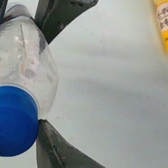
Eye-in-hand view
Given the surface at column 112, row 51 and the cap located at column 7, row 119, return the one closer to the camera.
It's the cap located at column 7, row 119.
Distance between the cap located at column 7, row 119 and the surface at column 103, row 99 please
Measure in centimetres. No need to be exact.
Roughly 39 centimetres in a straight line.
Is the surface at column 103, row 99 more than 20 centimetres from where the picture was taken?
Yes
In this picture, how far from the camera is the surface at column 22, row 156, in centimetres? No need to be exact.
42 centimetres, roughly.
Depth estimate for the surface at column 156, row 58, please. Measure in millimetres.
Approximately 600 millimetres.
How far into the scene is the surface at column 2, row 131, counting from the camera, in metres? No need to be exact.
Its depth is about 0.13 metres.
